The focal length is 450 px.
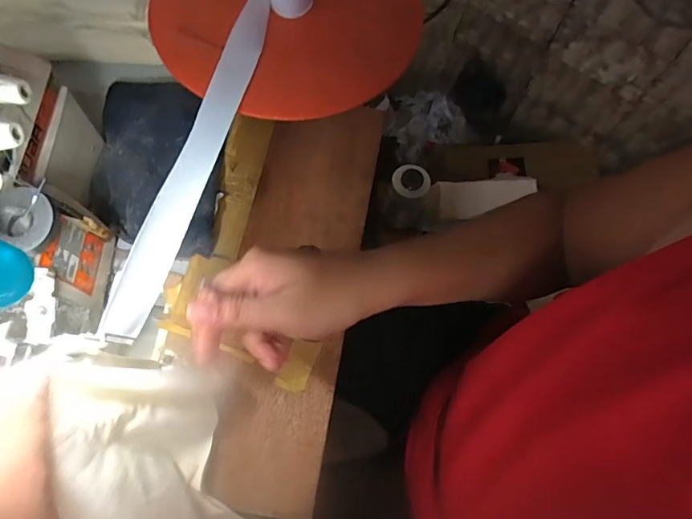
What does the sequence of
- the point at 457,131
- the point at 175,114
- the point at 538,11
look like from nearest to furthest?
the point at 175,114 → the point at 538,11 → the point at 457,131

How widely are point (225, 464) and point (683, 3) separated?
90.7 centimetres

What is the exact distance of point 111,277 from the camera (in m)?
0.411

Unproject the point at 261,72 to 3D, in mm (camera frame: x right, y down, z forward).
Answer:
(-72, -158, 382)

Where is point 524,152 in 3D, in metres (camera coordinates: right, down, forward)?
(0.399, -0.239, 1.010)

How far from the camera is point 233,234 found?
0.427 m

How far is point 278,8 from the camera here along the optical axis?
1.314 ft

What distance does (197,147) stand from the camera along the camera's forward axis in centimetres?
34.6

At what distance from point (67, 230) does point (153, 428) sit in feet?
0.532

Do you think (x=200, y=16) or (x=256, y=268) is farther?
(x=200, y=16)

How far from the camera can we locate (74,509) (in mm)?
243

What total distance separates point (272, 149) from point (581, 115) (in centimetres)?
78.0

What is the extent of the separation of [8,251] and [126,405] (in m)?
0.150

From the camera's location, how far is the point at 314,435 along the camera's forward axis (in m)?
0.379

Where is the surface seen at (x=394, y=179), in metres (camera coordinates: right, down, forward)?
(0.071, -0.117, 0.664)

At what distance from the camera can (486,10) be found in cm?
94.7

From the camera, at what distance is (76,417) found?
268 mm

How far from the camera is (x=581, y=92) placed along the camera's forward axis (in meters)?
0.924

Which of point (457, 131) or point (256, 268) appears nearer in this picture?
point (256, 268)

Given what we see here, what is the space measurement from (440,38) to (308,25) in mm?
730

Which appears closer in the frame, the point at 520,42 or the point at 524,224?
the point at 524,224

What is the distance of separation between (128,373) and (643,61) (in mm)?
944

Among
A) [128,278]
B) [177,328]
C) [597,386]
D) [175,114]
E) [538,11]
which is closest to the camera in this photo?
[597,386]
